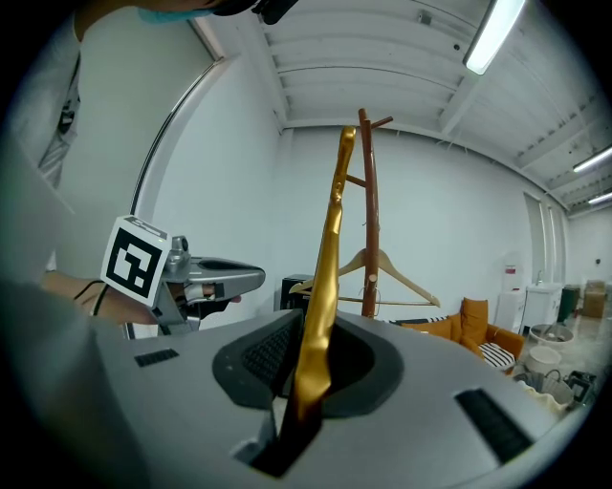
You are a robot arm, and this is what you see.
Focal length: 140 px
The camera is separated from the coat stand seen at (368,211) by 35cm.
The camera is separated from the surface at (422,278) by 118cm.
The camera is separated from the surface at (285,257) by 140cm.
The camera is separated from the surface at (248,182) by 105cm.
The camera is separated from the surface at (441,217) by 120cm.
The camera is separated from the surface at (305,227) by 140cm.
